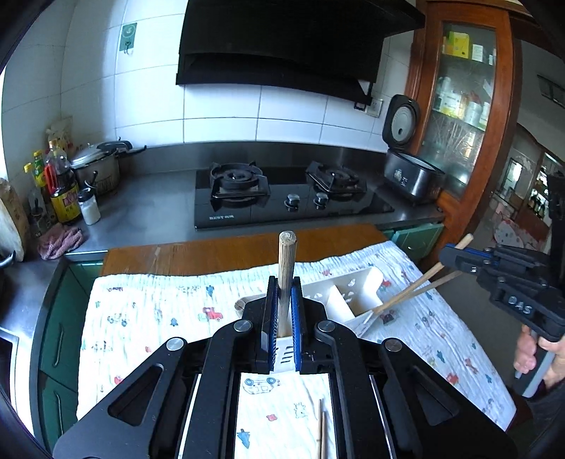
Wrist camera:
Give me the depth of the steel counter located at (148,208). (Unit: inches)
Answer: about 23.7in
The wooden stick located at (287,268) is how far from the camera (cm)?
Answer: about 10.6cm
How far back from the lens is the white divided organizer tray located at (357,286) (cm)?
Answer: about 30.0cm
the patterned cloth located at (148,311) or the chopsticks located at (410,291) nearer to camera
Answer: the chopsticks
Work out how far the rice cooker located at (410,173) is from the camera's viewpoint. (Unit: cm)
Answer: about 85.8cm
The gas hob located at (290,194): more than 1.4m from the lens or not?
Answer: no
